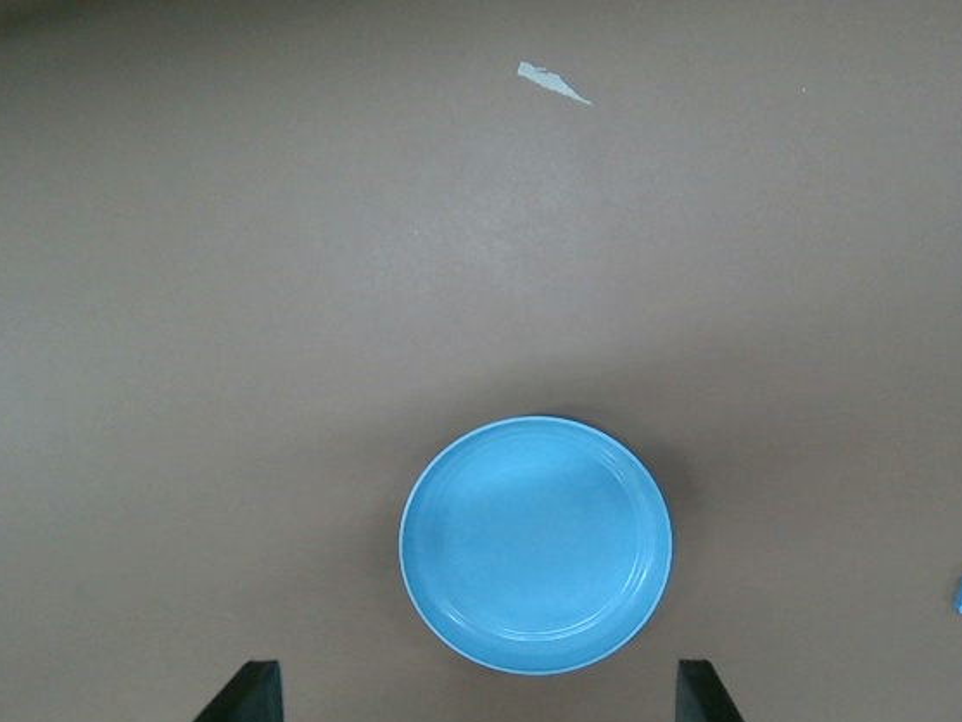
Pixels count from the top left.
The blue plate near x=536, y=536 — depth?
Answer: In camera coordinates, the blue plate near x=536, y=536 has a depth of 19.8 inches.
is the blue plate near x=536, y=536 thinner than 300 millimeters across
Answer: yep
